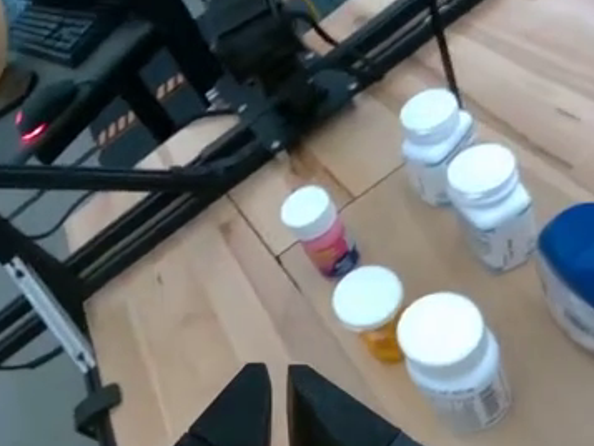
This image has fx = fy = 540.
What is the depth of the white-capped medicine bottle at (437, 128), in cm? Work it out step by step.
Actual span ≈ 8.6 cm
Endpoints: (434, 88), (444, 203)
Apparent span = √((444 − 434)² + (203 − 88)²) = 115 px
Depth = focal length × actual span ÷ apparent span = 540 × 8.6 ÷ 115 = 40.4 cm
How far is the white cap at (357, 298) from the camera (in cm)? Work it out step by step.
Actual span ≈ 4.3 cm
Endpoints: (333, 298), (401, 298)
Apparent span = 401 − 333 = 68 px
Depth = focal length × actual span ÷ apparent span = 540 × 4.3 ÷ 68 = 34.1 cm
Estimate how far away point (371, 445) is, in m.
0.071
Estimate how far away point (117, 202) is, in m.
0.762
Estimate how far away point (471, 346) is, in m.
0.268
